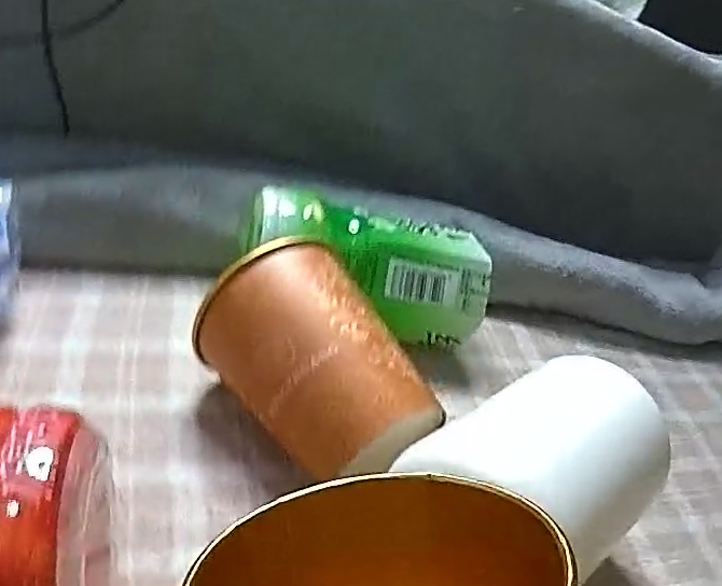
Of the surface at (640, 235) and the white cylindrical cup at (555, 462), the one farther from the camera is the surface at (640, 235).
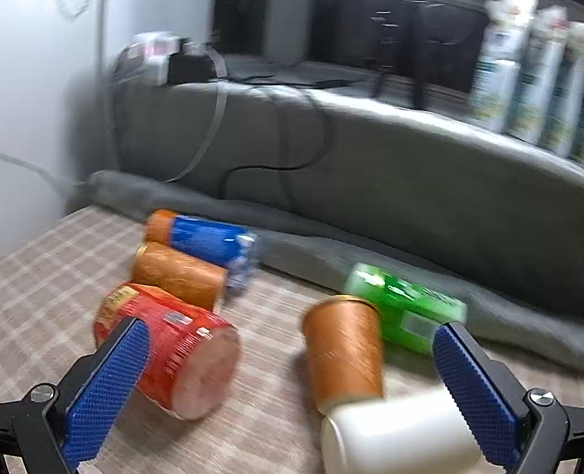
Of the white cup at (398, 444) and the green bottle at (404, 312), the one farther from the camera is the green bottle.
